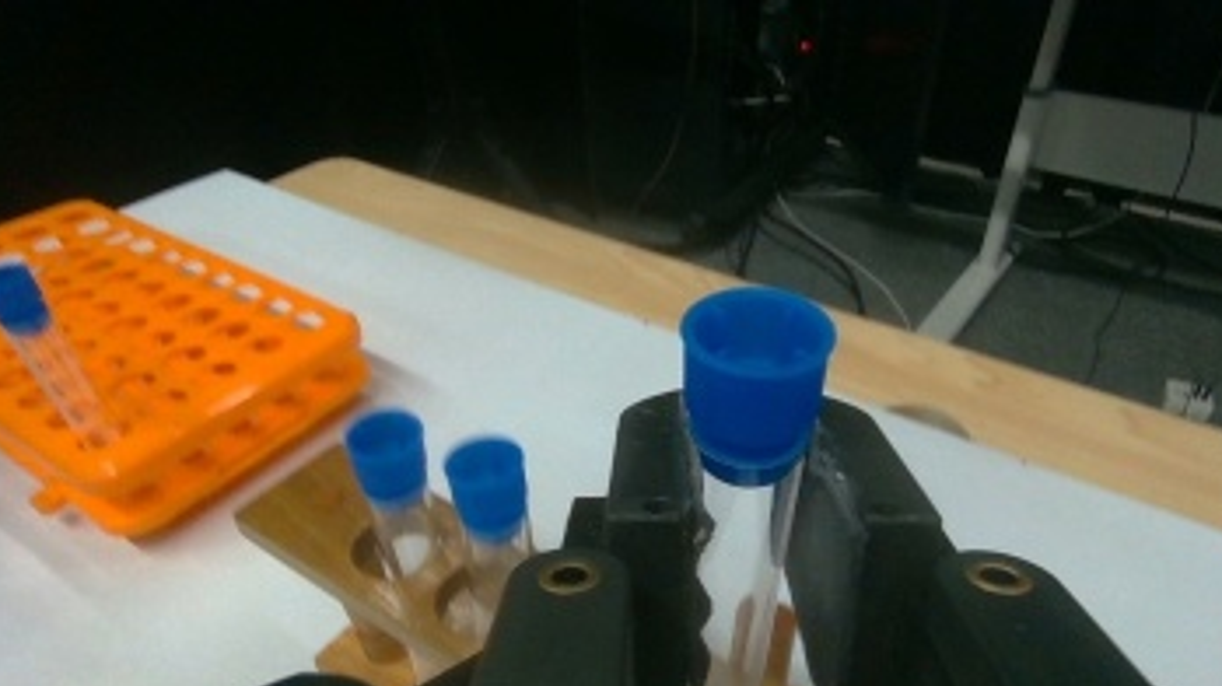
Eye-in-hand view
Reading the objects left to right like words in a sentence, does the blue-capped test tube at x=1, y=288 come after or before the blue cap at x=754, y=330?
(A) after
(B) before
(B)
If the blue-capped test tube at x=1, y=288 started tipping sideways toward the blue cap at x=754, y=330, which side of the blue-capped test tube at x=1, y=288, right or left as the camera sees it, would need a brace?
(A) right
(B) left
(A)
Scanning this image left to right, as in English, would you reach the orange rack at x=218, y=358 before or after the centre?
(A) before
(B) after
(A)
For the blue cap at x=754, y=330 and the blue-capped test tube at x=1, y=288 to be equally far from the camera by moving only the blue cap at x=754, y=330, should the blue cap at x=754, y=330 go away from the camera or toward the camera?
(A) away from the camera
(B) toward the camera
(A)
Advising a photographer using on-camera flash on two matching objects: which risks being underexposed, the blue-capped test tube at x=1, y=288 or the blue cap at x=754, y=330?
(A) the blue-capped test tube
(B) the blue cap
(A)
